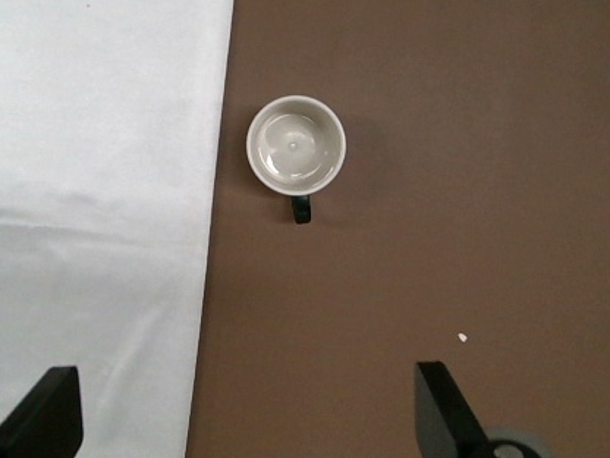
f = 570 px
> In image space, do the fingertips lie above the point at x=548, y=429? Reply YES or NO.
YES
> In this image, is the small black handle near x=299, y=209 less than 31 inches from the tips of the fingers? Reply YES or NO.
YES
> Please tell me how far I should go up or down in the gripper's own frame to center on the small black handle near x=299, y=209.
down: 1.5 inches
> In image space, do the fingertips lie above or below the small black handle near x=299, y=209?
below
